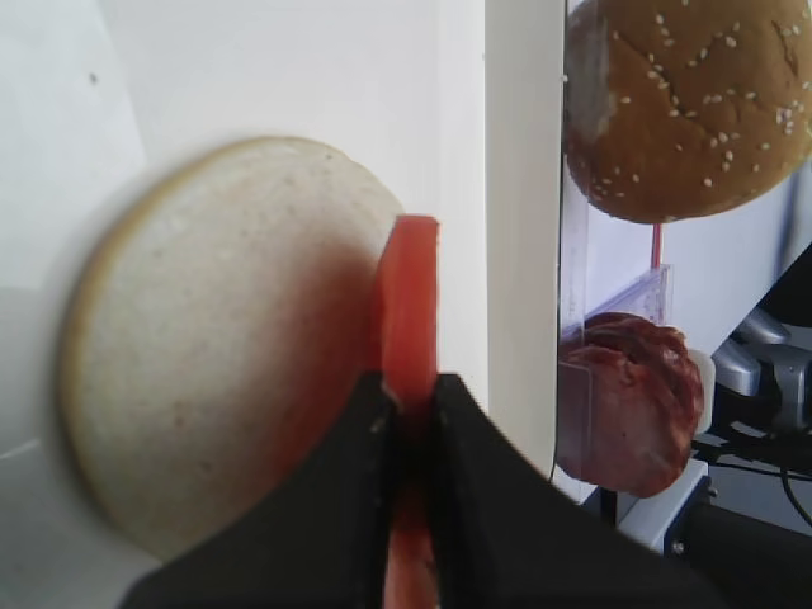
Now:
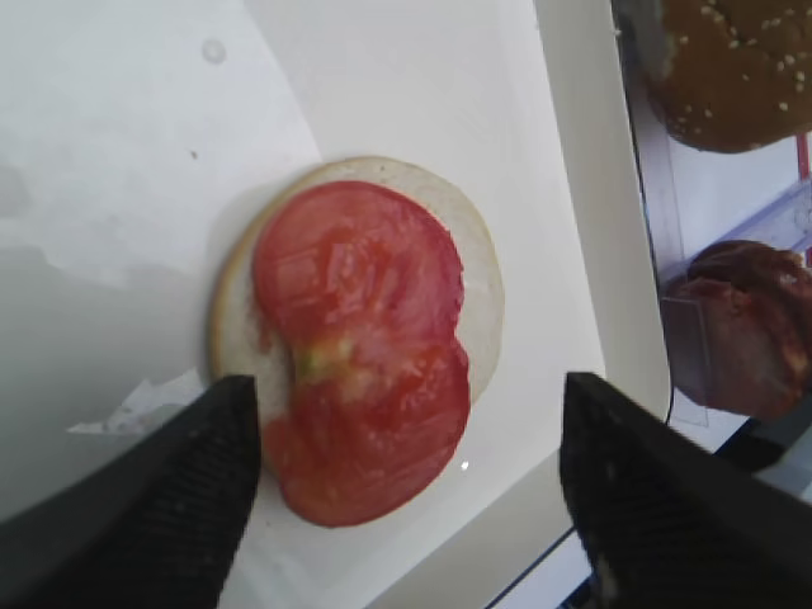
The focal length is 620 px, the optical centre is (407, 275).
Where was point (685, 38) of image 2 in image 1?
[627, 99]
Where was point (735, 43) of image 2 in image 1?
[675, 113]
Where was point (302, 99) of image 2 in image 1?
[240, 50]
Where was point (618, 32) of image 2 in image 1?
[565, 78]
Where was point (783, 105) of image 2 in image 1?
[708, 181]
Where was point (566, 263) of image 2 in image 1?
[472, 311]
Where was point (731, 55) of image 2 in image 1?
[669, 124]
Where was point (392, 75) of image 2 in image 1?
[343, 56]
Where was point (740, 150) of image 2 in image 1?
[650, 221]
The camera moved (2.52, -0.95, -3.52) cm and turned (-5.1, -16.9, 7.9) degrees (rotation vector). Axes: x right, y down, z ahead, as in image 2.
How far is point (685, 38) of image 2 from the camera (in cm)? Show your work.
Same point in image 1: (627, 99)
Lens distortion: small
With the camera's turn undone = (627, 99) rotated by (5.1, 16.9, -7.9) degrees = (839, -47)
Shift in x = 839 - 685 = 154 px
Pixels from centre = 839 - 407 = 432 px
Depth = (focal length * move right - pixels from centre * move ahead) / shift = (620 * 2.52 - 432 * (-3.52)) / 154 = (1562.4 - (-1520.64)) / 154 = 3083.04 / 154 = 20.0 cm
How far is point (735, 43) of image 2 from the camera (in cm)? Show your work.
Same point in image 1: (675, 113)
Lens distortion: small
With the camera's turn undone = (675, 113) rotated by (5.1, 16.9, -7.9) degrees = (909, -46)
Shift in x = 909 - 735 = 174 px
Pixels from centre = 909 - 407 = 502 px
Depth = (focal length * move right - pixels from centre * move ahead) / shift = (620 * 2.52 - 502 * (-3.52)) / 174 = (1562.4 - (-1767.04)) / 174 = 3329.44 / 174 = 19.1 cm
